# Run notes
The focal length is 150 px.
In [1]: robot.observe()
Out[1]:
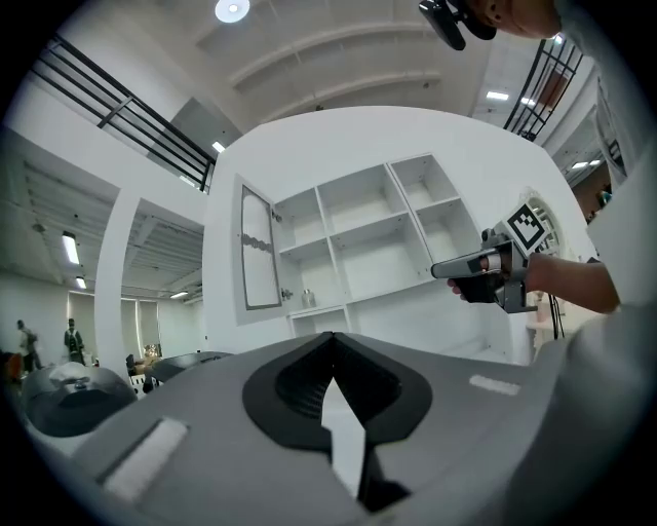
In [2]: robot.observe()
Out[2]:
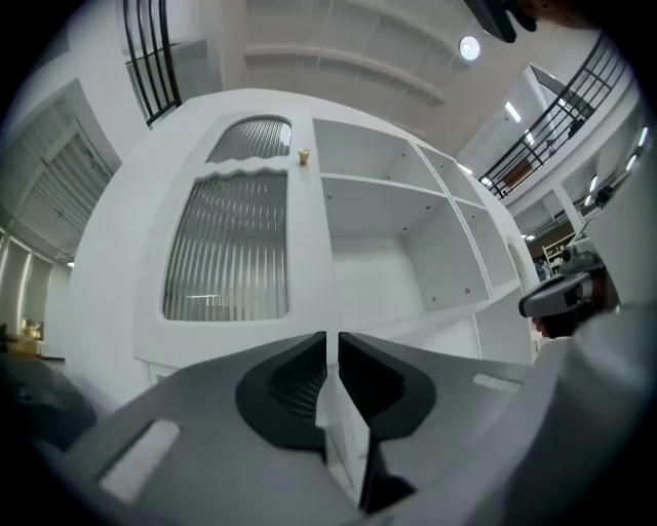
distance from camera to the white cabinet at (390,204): 395mm
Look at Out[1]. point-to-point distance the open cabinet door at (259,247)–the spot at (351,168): 865mm
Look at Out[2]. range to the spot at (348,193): 341mm
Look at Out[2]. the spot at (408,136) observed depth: 1104mm
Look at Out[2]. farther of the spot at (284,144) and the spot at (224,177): the spot at (284,144)
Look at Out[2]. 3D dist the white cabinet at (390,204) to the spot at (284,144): 305mm
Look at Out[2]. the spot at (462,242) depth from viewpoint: 348mm
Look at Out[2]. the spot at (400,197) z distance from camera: 371mm
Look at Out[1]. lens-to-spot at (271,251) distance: 715mm
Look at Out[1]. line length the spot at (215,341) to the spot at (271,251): 1123mm
